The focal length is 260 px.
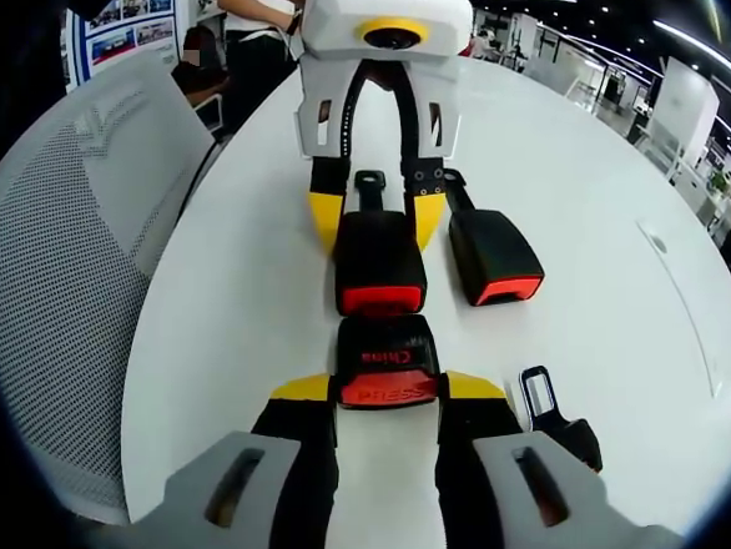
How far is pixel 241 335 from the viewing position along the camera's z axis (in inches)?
5.91

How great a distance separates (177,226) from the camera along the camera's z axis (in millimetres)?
210

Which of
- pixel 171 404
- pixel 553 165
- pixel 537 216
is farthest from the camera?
pixel 553 165

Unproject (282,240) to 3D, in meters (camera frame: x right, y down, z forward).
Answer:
(-0.064, -0.026, 0.197)

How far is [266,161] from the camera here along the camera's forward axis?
274 mm

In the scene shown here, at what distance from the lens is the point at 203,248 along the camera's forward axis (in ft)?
0.632

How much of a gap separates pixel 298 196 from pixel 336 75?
127 millimetres

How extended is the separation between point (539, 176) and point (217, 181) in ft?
1.288

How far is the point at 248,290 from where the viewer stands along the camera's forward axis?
0.558ft

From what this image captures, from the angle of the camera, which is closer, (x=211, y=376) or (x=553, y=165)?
(x=211, y=376)

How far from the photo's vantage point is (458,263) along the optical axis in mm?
177

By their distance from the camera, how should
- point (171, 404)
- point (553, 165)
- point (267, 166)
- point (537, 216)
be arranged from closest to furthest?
point (171, 404) → point (537, 216) → point (267, 166) → point (553, 165)

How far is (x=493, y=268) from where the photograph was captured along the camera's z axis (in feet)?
0.473

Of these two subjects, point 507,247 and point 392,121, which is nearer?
point 507,247

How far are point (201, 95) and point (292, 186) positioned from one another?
1.802 meters

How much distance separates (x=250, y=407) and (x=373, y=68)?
0.709 ft

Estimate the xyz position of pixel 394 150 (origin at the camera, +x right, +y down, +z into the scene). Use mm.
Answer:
(34, -146, 287)

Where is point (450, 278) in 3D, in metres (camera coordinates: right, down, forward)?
(0.059, 0.003, 0.176)

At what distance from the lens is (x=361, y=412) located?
12.6 centimetres

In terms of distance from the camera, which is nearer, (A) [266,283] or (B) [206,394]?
(B) [206,394]

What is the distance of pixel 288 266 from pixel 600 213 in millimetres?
367

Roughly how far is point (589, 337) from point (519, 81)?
113.0 centimetres

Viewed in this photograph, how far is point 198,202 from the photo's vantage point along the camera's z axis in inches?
9.11
